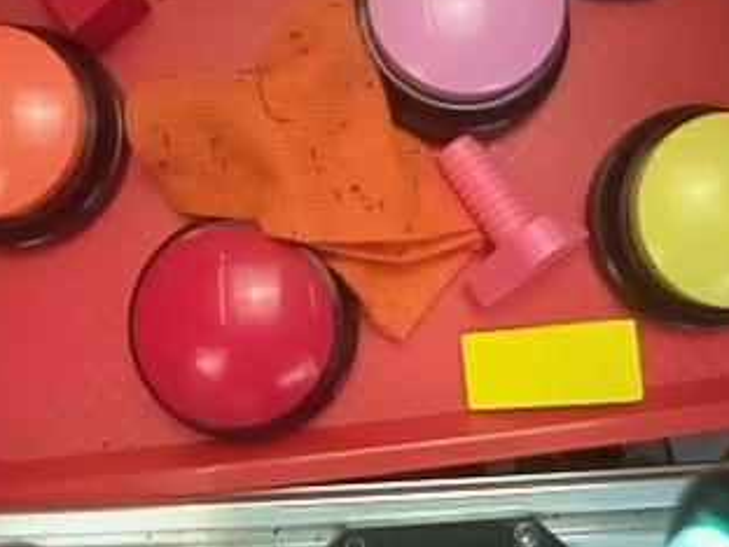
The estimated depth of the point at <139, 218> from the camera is 30.5 cm.
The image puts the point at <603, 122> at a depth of 31.0 cm.
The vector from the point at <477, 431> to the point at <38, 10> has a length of 24.3 cm.
